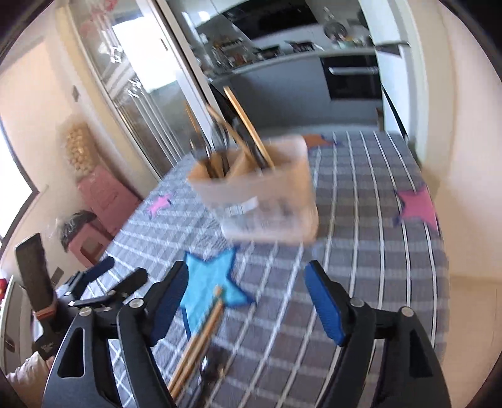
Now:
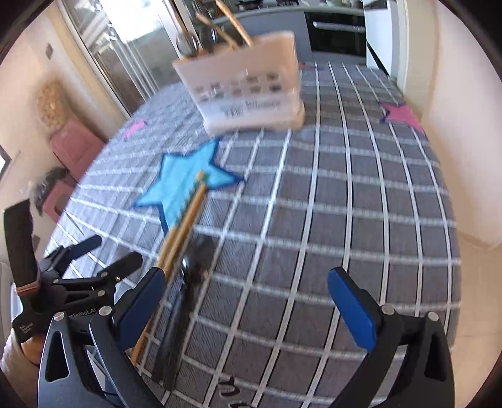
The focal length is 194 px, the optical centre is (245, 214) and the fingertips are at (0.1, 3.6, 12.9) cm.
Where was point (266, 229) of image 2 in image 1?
[269, 351]
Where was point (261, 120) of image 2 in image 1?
[274, 235]
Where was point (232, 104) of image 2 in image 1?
[246, 221]
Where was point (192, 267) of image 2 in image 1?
[210, 366]
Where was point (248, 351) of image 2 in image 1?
out of view
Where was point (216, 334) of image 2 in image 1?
out of view
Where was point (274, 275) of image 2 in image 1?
[269, 384]
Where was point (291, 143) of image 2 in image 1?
[301, 265]
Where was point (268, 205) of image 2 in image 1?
[273, 331]
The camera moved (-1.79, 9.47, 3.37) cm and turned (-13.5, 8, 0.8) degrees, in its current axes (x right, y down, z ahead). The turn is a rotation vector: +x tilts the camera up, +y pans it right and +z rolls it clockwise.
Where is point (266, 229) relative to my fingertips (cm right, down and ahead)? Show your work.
Same point in image 1: (269, 351)
Lens distortion: too large to triangulate
Estimated depth ≈ 17.9 cm
Right of the camera = (x - centre x) · depth / focal length = (266 - 245) · 17.9 / 194 = 1.9 cm
Down from the camera = (y - centre y) · depth / focal length = (229 - 214) · 17.9 / 194 = 1.4 cm
Offset = (right, down, depth) - fingertips = (1.9, 1.4, 17.9) - (0.1, 3.6, 12.9) = (1.8, -2.2, 5.0) cm
Between the fingers? no
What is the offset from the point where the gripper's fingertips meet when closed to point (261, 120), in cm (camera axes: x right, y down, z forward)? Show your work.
Same point in image 1: (274, 235)
Lens distortion: too large to triangulate
Estimated depth ≈ 24.2 cm
Right of the camera ≈ 2.1 cm
Down from the camera ≈ -12.8 cm
Offset = (right, down, depth) - fingertips = (2.1, -12.8, 24.2) - (0.1, 3.6, 12.9) = (2.0, -16.4, 11.3) cm
Between the fingers? no
